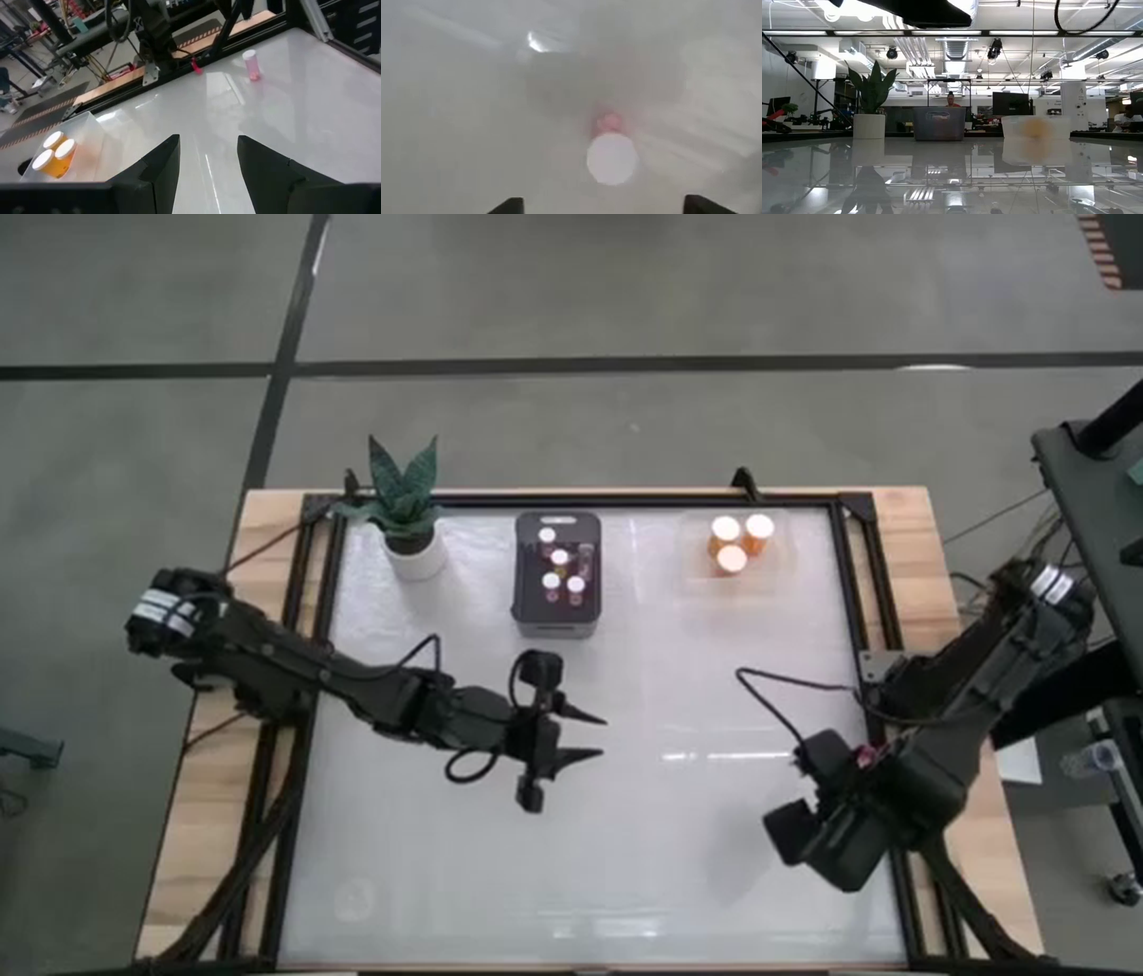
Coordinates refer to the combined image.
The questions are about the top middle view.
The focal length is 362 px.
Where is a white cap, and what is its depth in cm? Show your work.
Pixel: (612, 156)
Opposite edges: (612, 131), (612, 184)
Apparent size = 184 − 131 = 53 px
Physical size ≈ 2.8 cm
Distance = focal length × physical size / apparent size = 362 × 2.8 / 53 = 19.1 cm
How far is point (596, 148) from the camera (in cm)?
18.7
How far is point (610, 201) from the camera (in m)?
0.266
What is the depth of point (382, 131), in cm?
26.3
